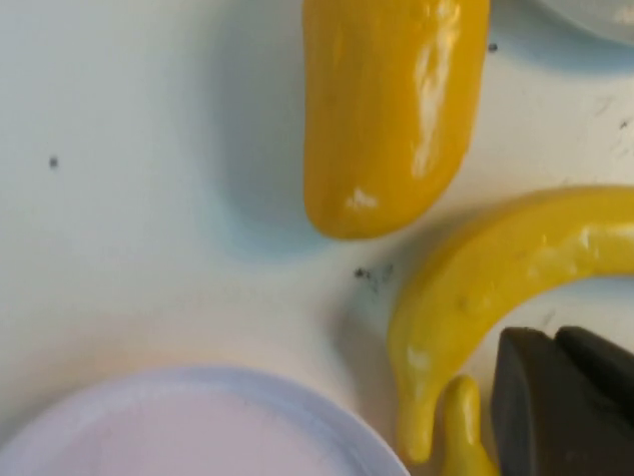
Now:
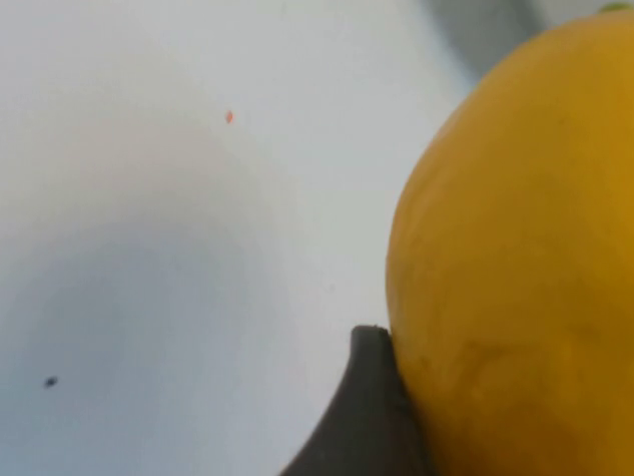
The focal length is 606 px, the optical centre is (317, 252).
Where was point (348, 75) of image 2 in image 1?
out of view
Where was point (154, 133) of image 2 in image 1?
out of view
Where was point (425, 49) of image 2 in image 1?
out of view
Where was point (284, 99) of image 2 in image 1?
out of view
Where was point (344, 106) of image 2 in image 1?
out of view
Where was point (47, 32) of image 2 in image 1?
out of view
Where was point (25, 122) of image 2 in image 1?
out of view
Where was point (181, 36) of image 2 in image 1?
out of view
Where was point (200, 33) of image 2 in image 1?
out of view
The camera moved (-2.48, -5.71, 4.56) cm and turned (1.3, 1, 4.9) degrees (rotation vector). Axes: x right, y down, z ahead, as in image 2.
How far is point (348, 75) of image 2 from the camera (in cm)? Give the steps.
Match in image 1: out of view, so can't triangulate
Depth by eye ≈ 19.7 cm
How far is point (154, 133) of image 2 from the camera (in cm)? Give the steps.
Match in image 1: out of view, so can't triangulate
Depth by eye ≈ 18.9 cm
